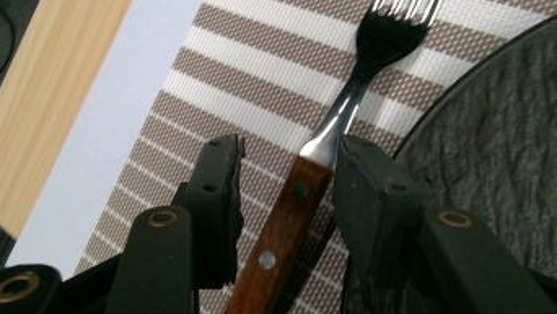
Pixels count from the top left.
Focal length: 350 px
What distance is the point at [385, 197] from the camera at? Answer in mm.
74 mm

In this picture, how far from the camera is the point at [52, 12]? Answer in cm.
22.1 cm

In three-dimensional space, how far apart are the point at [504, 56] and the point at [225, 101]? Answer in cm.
10.0 cm

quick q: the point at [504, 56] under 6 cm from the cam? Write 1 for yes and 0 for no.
0

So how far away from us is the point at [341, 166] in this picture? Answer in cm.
9.6 cm

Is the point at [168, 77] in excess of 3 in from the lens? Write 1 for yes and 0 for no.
1

